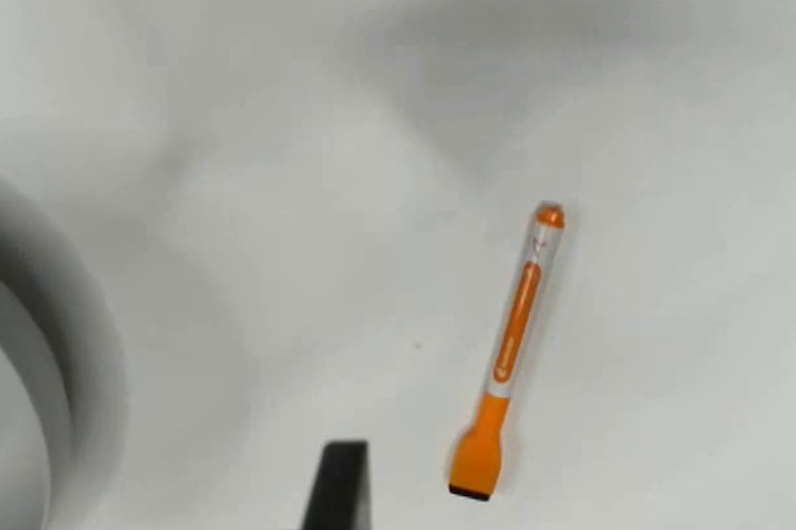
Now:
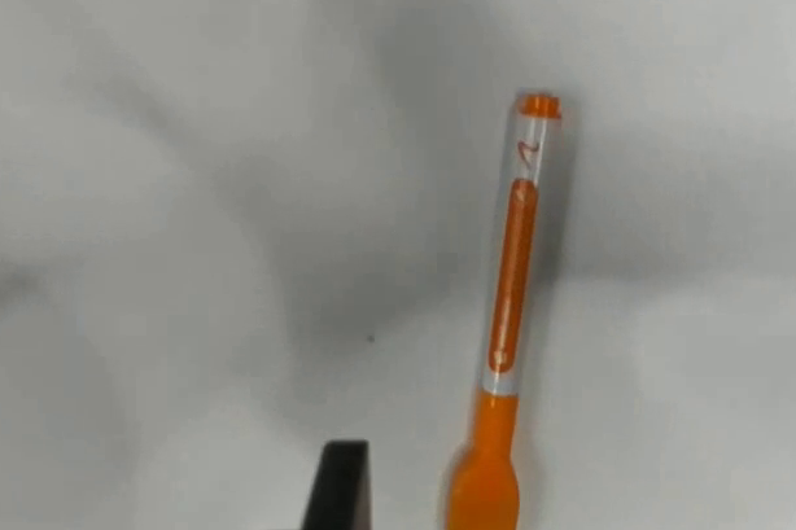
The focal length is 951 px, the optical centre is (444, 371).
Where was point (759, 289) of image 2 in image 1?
[689, 352]
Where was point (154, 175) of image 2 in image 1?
[289, 214]
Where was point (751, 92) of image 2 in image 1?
[704, 221]
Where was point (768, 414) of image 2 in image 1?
[683, 436]
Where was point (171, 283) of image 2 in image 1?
[288, 285]
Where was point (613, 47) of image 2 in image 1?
[614, 177]
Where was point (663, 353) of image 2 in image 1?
[616, 383]
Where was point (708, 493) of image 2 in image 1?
[633, 482]
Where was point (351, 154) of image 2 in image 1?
[424, 220]
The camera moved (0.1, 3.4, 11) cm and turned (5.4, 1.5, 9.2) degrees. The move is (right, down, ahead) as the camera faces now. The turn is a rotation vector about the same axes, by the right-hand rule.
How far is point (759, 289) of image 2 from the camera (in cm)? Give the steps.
Same point in image 1: (689, 352)
Lens distortion: small
Without the rotation = (689, 352) rotated by (-5.4, -1.5, -9.2) degrees = (664, 404)
Parallax in y = 404 - 289 = 115 px
Pixels from centre = 404 - 371 = 33 px
Depth = (focal length * move down - pixels from centre * move ahead) / parallax = (951 * 3.4 - 33 * 11) / 115 = (3233.4 - 363) / 115 = 2870.4 / 115 = 25.0 cm
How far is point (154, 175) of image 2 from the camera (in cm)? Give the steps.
Same point in image 1: (289, 214)
Lens distortion: small
Without the rotation = (289, 214) rotated by (-5.4, -1.5, -9.2) degrees = (249, 333)
Parallax in y = 333 - 175 = 158 px
Pixels from centre = 333 - 371 = -38 px
Depth = (focal length * move down - pixels from centre * move ahead) / parallax = (951 * 3.4 - (-38) * 11) / 158 = (3233.4 - (-418)) / 158 = 3651.4 / 158 = 23.1 cm
